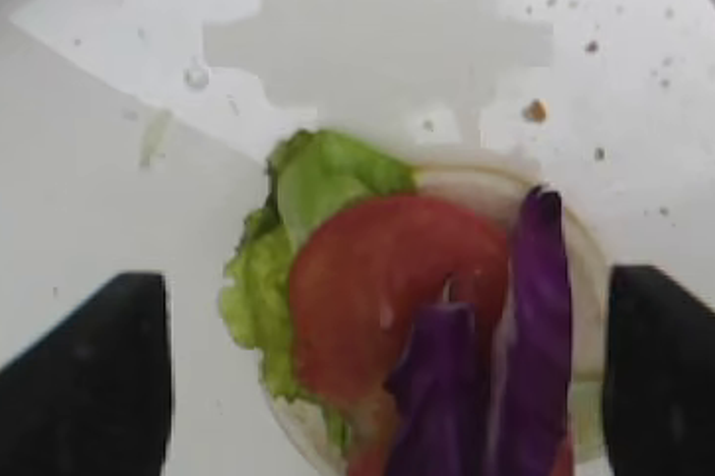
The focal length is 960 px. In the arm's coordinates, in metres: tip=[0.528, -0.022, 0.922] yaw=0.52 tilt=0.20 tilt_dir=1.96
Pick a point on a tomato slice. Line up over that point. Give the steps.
Tomato slice: at (383, 260)
Where the gripper would land: (369, 146)
Offset right in the picture ≈ 0.002 m
Offset up in the picture ≈ -0.022 m
Picture right, in the arm's axes = (cos(yaw), sin(yaw)) = (cos(0.52), sin(0.52)) = (0.868, 0.497)
Picture up, in the arm's axes = (-sin(yaw), cos(yaw)) = (-0.497, 0.868)
Move = offset right × picture right + offset up × picture up = 0.002 × (0.868, 0.497) + (-0.022) × (-0.497, 0.868) = (0.013, -0.018) m
Goal = tip + move = (0.528, -0.022) + (0.013, -0.018) = (0.541, -0.040) m
Length of the move = √(0.013² + (-0.018)²) = 0.022 m
Lined up before the move (within 0.02 m)? 0.022 ≥ 0.02, so no
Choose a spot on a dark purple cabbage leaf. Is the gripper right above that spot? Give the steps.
Dark purple cabbage leaf: at (440, 382)
Where the gripper would land: (369, 146)
Offset right in the picture ≈ 0.014 m
Offset up in the picture ≈ -0.046 m
Picture right, in the arm's axes = (cos(yaw), sin(yaw)) = (cos(0.52), sin(0.52)) = (0.868, 0.497)
Picture up, in the arm's axes = (-sin(yaw), cos(yaw)) = (-0.497, 0.868)
Move = offset right × picture right + offset up × picture up = 0.014 × (0.868, 0.497) + (-0.046) × (-0.497, 0.868) = (0.035, -0.033) m
Goal = tip + move = (0.528, -0.022) + (0.035, -0.033) = (0.563, -0.055) m
Length of the move = √(0.035² + (-0.033)²) = 0.048 m
Lined up (within 0.02 m)? 0.048 ≥ 0.02, so no
